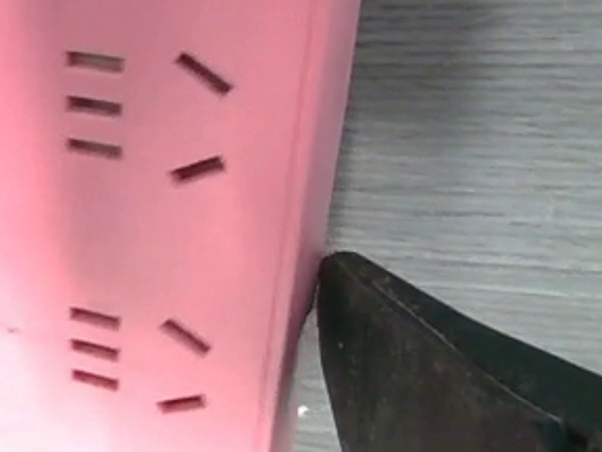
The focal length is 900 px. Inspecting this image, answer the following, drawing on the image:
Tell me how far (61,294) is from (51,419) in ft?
0.091

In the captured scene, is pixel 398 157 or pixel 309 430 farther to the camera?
pixel 309 430

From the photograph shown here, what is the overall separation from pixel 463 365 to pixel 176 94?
0.044m

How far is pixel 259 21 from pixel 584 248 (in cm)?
10.6

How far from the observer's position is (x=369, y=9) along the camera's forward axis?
168 mm

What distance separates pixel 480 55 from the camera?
170mm

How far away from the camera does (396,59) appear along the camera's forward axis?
0.566 feet

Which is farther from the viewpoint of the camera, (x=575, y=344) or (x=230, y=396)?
(x=575, y=344)

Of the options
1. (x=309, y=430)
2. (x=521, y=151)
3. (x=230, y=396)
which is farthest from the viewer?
(x=309, y=430)

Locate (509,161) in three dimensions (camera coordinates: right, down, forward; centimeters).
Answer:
(3.7, -1.2, 18.1)

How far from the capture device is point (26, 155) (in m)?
0.118

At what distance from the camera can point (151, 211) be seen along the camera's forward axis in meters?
0.120

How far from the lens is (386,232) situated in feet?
0.634

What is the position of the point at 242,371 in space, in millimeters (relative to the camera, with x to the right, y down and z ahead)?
(-9, 21, 133)

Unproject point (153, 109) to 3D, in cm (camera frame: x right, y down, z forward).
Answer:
(-1.9, -1.5, 11.1)

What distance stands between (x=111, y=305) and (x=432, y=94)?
0.077 metres

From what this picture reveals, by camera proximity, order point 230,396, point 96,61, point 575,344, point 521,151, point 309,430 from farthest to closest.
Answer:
point 309,430
point 575,344
point 521,151
point 230,396
point 96,61

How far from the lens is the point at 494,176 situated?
0.182 metres

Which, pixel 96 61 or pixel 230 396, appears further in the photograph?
pixel 230 396

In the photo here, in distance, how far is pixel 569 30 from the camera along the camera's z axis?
0.544 feet

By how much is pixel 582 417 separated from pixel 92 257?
0.067 m

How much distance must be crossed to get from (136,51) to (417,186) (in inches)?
3.58

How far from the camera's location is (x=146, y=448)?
146mm
